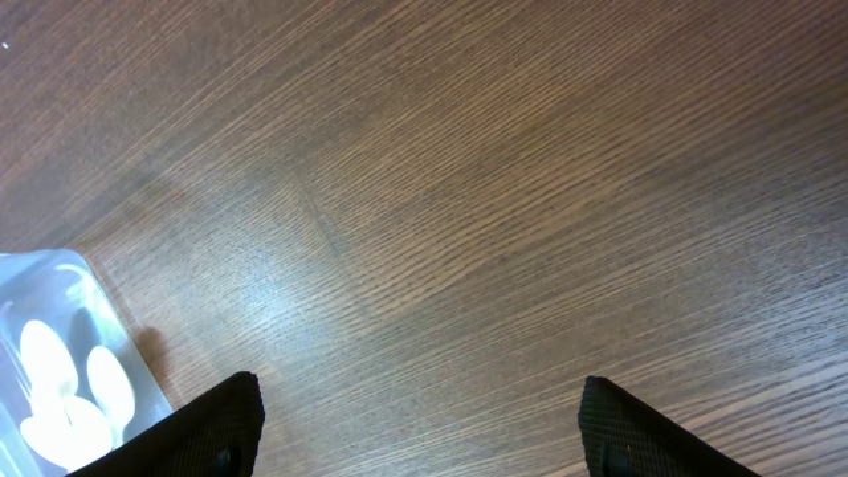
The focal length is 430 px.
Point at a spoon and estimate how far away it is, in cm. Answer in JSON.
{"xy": [113, 392], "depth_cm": 27.8}
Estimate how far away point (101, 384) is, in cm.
27.9
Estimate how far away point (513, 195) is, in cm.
22.2
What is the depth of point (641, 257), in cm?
21.3
